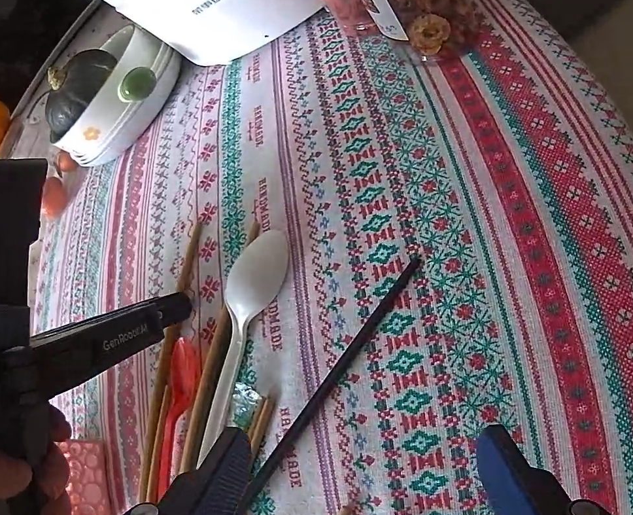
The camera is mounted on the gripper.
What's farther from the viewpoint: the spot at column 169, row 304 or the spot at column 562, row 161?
The spot at column 169, row 304.
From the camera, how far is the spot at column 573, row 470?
~4.3 inches.
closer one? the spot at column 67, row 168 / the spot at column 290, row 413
The spot at column 290, row 413.
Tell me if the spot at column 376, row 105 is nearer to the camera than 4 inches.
No.
